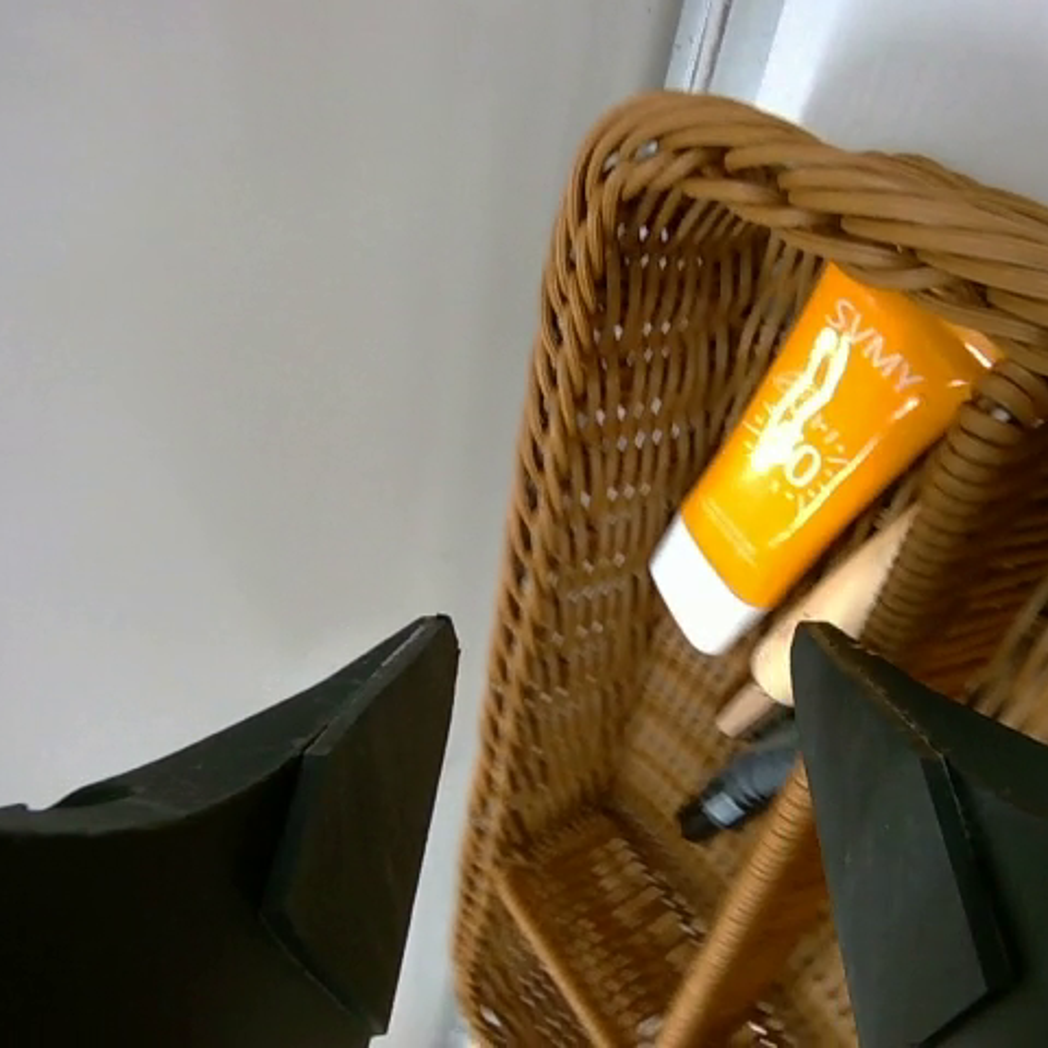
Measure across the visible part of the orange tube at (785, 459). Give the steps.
Physical size ≈ 3.5 cm
Edge pixels: (734, 428), (865, 508)
Size in the image = √((865 - 734)² + (508 - 428)²) = 153 px
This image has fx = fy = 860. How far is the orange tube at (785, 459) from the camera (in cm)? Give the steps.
Depth = focal length × physical size / size in the image = 860 × 3.5 / 153 = 19.7 cm
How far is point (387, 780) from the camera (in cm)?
11.1
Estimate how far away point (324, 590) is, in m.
0.300
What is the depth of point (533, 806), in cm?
30.9
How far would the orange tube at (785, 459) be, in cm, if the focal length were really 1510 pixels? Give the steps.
Depth = focal length × physical size / size in the image = 1510 × 3.5 / 153 = 34.5 cm
